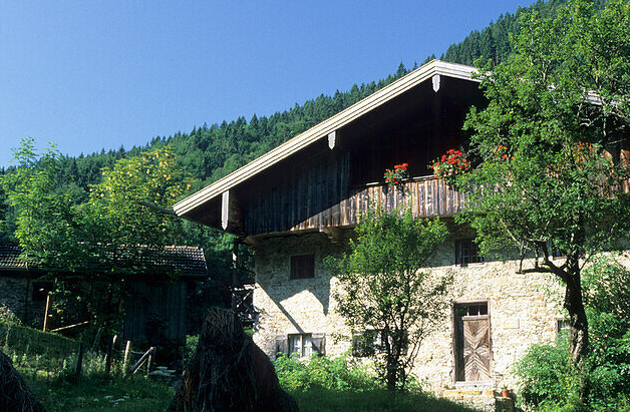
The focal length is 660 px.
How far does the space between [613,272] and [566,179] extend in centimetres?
380

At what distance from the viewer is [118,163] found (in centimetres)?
4287

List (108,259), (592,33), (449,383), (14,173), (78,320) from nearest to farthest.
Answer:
(592,33) < (449,383) < (108,259) < (78,320) < (14,173)

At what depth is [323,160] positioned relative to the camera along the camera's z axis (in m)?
20.5

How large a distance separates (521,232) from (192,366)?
8139mm

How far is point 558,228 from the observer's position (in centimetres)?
1436

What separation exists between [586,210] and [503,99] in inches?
125

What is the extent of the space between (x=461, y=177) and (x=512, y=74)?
265cm

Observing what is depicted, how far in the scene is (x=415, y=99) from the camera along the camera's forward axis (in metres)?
19.9

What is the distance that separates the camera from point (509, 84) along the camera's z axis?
49.9 feet

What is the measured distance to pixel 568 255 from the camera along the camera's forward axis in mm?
14457

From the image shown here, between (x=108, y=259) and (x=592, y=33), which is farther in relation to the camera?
(x=108, y=259)

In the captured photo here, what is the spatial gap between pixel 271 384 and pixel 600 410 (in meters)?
8.27

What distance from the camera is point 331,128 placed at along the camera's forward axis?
1926cm

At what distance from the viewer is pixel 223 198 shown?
20412 mm

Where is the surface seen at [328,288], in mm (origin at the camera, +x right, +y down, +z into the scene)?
(415, 2519, 20276)

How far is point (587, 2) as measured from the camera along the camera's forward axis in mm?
14347

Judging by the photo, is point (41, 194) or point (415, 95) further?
point (41, 194)

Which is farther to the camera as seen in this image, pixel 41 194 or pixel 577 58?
pixel 41 194

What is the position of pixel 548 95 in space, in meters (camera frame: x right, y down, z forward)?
(5.19, -2.46, 14.65)

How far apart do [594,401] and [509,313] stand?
3645 mm

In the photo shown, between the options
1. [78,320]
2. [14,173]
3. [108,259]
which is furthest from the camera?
[14,173]

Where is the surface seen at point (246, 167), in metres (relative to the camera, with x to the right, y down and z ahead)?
(-2.10, -1.17, 20.09)
